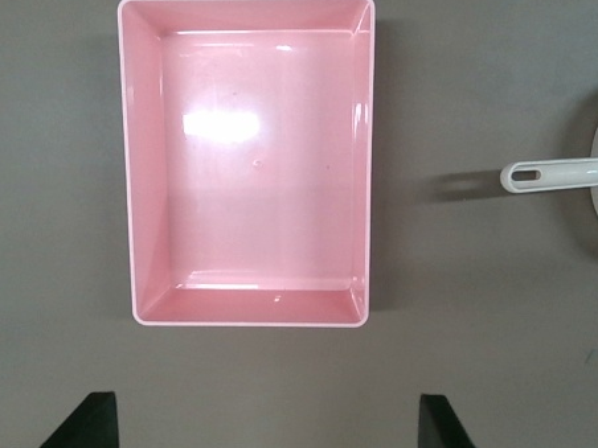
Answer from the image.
(1) Give me the direct distance from point (x=408, y=354) to point (x=408, y=163). Report lengths in centimeters. No need to be exact.
Solution: 23
(2) Estimate the true distance between point (x=249, y=68) and point (x=36, y=300). Report lengths in centimeters. No need to be exact.
Solution: 38
(3) What's the straight distance from point (x=469, y=102) over to point (x=29, y=303), in centimeters? No need to be exact.
Solution: 58
(4) Report the depth value at point (x=469, y=102). Report lengths in centimeters. No need to be exact.
Solution: 59
(5) Looking at this photo, what's the depth of point (x=249, y=68), in centimeters? No need to be exact.
Solution: 59
